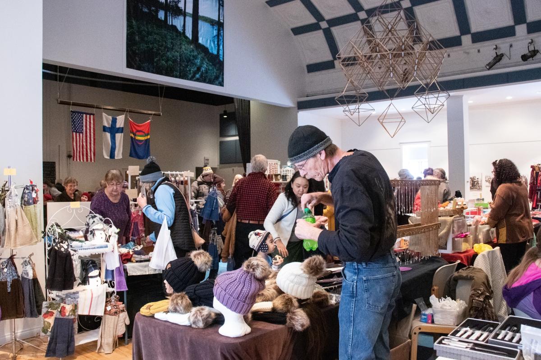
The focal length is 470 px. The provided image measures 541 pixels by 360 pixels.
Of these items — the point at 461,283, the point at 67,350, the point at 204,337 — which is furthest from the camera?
the point at 67,350

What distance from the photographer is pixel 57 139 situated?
11.9 meters

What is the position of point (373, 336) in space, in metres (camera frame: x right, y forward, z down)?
(0.43, 1.95, 0.65)

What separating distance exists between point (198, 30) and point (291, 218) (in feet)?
20.7

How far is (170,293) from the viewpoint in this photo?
256 centimetres

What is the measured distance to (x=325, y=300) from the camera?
8.78ft

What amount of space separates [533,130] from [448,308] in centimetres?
908

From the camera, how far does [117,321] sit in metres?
4.21

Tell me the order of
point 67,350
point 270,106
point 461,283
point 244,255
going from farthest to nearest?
point 270,106
point 244,255
point 67,350
point 461,283

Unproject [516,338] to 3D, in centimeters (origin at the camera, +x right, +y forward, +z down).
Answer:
(111, 212, 72)

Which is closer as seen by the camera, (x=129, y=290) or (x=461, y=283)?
(x=461, y=283)

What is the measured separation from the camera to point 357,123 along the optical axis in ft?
41.7

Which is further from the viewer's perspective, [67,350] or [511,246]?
[511,246]

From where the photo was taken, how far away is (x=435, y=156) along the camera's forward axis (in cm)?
1178

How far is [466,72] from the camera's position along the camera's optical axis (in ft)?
31.5

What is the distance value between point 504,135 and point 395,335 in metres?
9.32

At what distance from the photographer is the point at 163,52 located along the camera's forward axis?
8.27m

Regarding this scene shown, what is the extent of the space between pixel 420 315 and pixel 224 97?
42.5 feet

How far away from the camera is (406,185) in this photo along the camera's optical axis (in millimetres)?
3805

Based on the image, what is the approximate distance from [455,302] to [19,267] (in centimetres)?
380

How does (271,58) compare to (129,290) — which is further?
(271,58)

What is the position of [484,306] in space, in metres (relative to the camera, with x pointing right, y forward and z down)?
(1.41, 3.08, 0.83)

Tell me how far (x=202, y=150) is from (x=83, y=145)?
6.20 m
